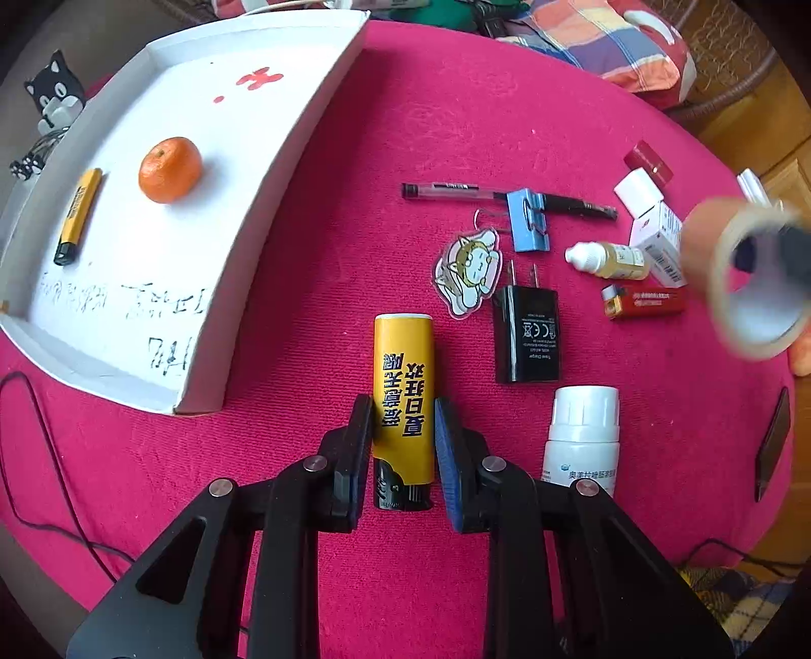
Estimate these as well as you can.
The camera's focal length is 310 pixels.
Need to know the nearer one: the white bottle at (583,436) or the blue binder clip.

The white bottle sits closer.

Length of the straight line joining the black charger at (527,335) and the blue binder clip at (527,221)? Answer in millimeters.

I get 61 millimeters.

